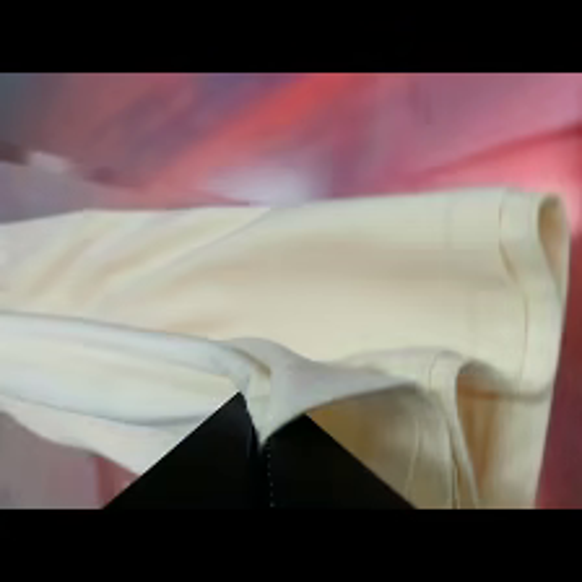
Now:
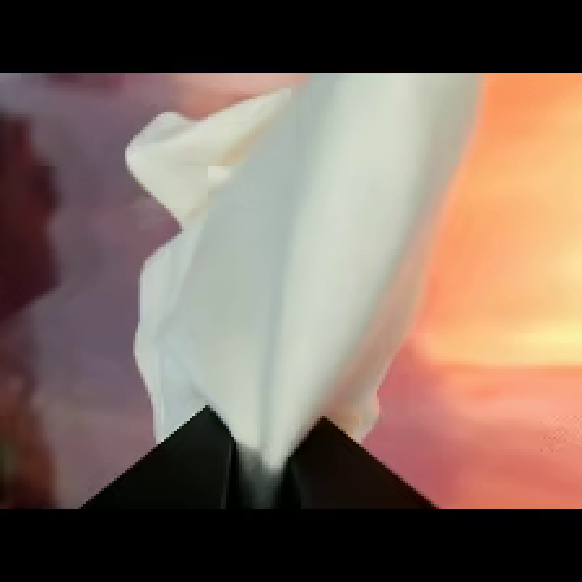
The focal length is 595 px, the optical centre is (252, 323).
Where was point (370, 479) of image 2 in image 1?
on the gripper
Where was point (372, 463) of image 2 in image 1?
on the gripper
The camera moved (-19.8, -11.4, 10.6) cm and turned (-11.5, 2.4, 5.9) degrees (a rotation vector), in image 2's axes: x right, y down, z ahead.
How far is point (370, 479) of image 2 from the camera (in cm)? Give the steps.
Same point in image 1: it moves with the camera, so can't triangulate
Estimated depth: about 13.4 cm
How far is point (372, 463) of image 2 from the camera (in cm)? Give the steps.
Same point in image 1: it moves with the camera, so can't triangulate
Estimated depth: about 13.9 cm
